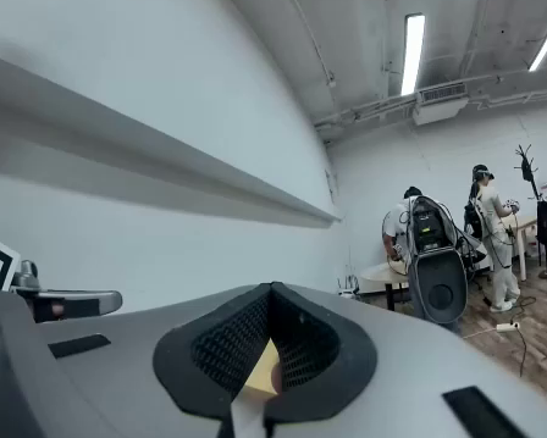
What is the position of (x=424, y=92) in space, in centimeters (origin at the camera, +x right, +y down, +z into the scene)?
(224.0, -176.1, 187.0)

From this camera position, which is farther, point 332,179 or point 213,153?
point 332,179

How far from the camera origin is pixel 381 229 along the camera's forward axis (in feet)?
9.609

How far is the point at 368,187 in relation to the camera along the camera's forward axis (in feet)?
10.089

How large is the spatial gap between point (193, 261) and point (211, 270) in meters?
0.094

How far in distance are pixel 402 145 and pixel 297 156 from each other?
8.501ft

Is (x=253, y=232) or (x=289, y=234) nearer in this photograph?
(x=253, y=232)

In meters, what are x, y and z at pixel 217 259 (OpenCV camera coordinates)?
(-0.217, 0.162, 0.710)

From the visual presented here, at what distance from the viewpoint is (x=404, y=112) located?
2586mm

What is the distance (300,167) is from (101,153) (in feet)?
4.436

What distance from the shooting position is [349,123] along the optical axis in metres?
2.777

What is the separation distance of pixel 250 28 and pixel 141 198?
1787 millimetres

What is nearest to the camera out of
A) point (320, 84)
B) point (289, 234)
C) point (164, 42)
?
point (164, 42)

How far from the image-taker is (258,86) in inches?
39.63

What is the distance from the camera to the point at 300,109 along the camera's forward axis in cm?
209.1

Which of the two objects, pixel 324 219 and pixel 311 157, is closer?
pixel 311 157

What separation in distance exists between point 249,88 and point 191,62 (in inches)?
18.42

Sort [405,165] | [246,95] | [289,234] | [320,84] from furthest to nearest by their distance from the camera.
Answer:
[405,165] > [320,84] > [289,234] > [246,95]

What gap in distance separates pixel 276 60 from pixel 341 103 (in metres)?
1.285

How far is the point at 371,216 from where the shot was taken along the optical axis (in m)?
3.023

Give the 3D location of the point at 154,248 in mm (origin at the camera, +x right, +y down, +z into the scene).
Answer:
(-340, 92, 478)

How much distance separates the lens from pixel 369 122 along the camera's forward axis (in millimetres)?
2900

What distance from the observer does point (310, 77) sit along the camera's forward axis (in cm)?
179.6
